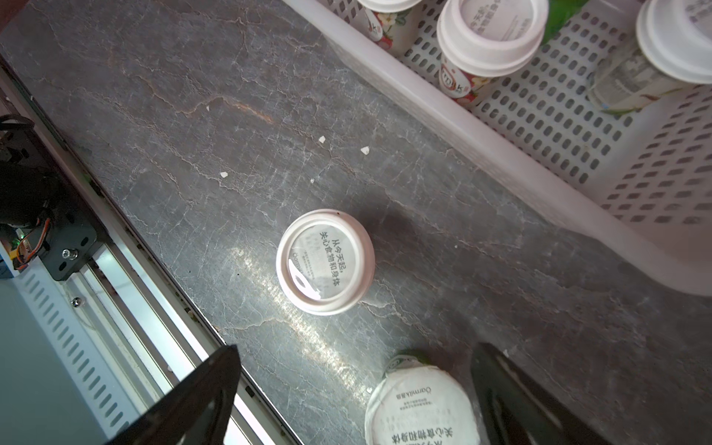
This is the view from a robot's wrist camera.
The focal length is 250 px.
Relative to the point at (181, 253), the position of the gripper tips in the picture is lower.
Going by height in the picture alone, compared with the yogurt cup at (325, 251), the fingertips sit lower.
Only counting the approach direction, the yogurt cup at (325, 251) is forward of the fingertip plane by 93 millimetres.
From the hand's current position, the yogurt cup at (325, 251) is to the left.
